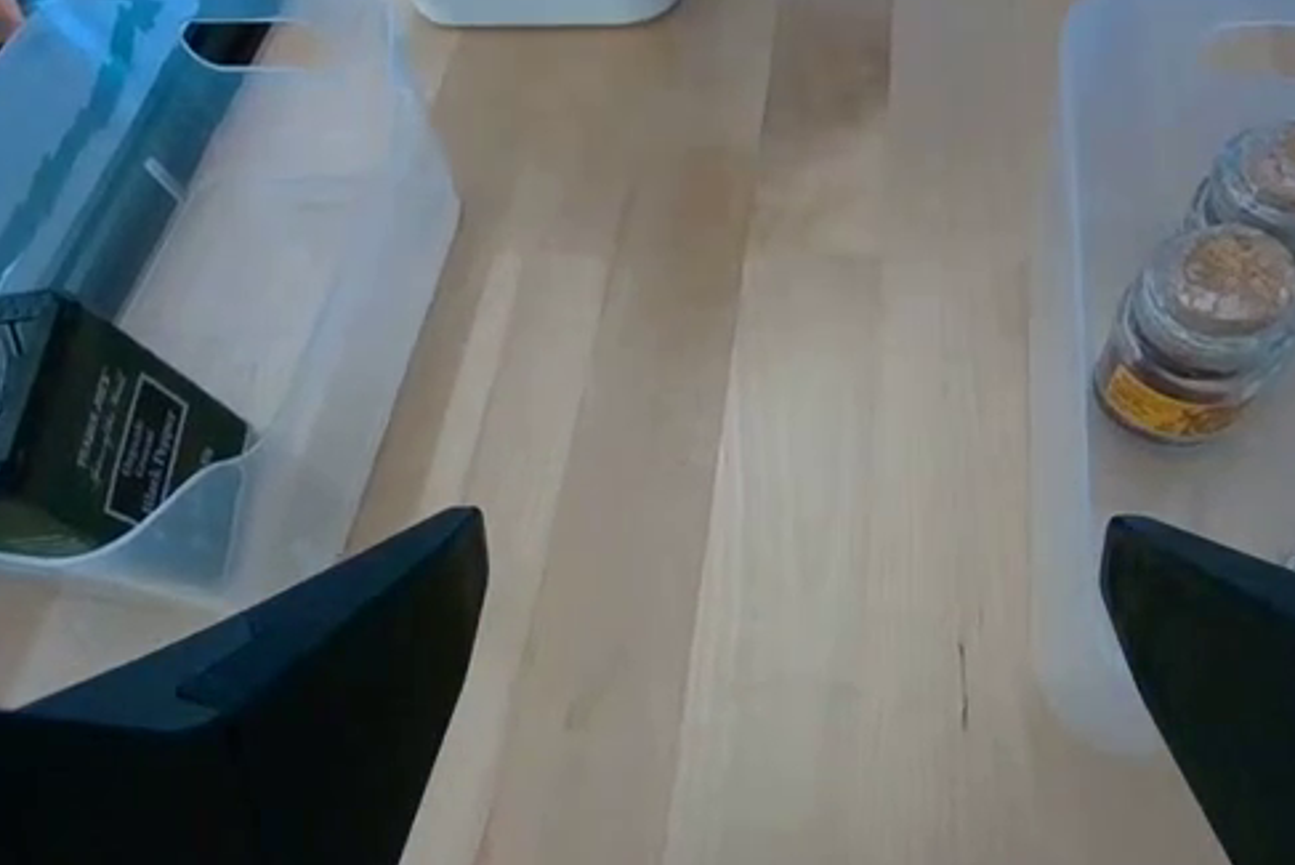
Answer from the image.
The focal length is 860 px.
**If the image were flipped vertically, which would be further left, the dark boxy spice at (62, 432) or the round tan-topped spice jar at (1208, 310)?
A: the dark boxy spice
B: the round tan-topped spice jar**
A

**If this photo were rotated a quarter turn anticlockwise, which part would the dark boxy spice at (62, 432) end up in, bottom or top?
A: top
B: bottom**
B

